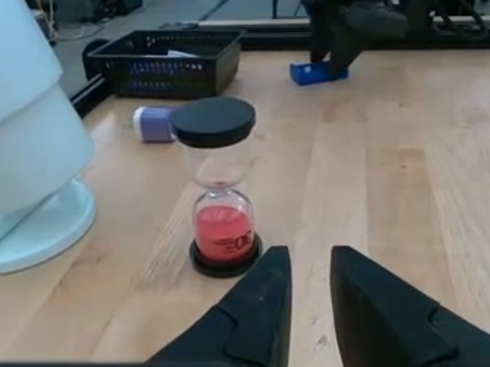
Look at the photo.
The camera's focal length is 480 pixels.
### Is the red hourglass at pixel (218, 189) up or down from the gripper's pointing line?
The gripper should go down.

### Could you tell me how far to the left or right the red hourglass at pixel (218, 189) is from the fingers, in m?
Around 0.035 metres to the left.

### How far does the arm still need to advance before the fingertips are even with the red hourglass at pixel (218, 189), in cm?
15.1 centimetres.

